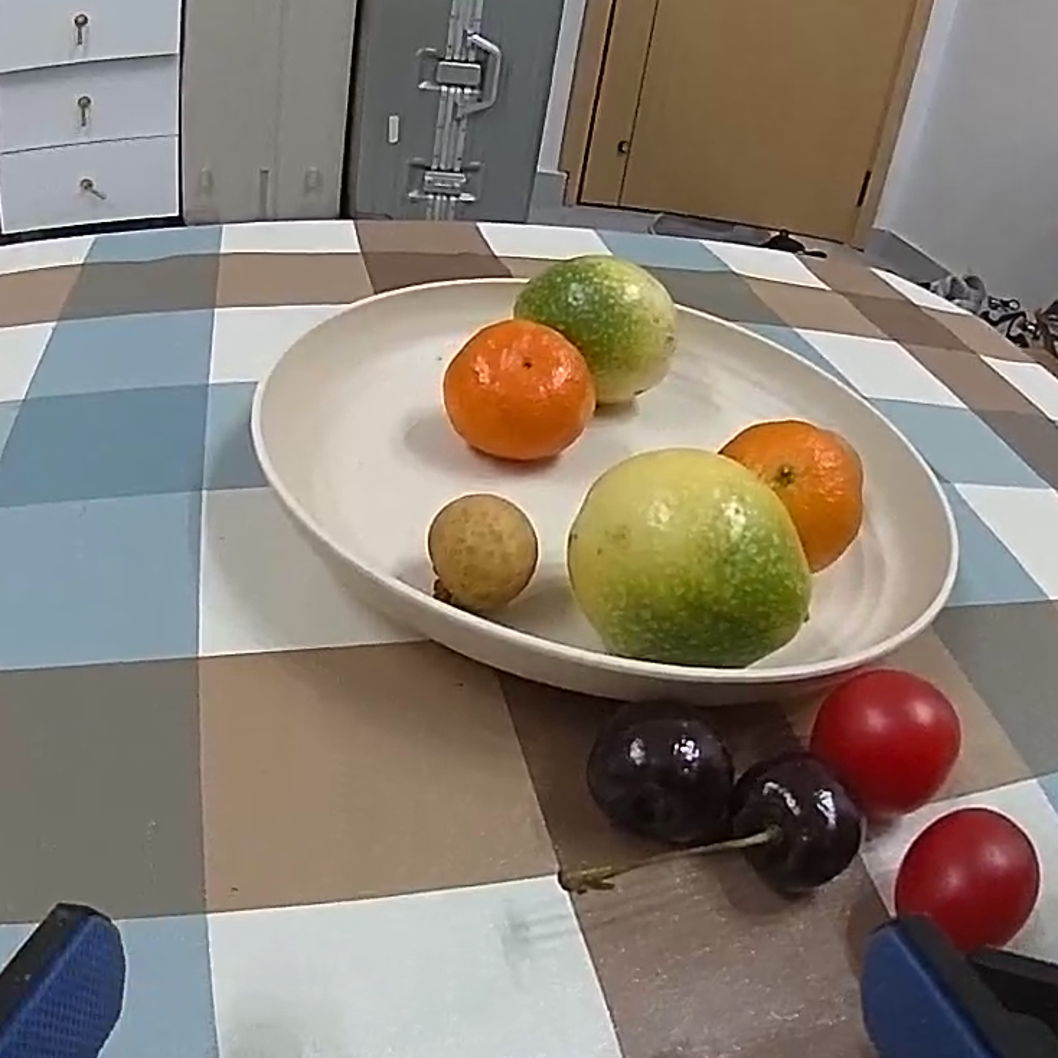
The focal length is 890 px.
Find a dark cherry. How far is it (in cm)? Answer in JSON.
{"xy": [655, 764], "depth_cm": 17.1}
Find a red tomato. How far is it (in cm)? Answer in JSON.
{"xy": [966, 875], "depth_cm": 14.4}
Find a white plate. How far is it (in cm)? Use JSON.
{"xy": [358, 446], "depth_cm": 26.4}
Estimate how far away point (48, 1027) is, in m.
0.083
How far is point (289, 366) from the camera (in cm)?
25.5
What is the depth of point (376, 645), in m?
0.214
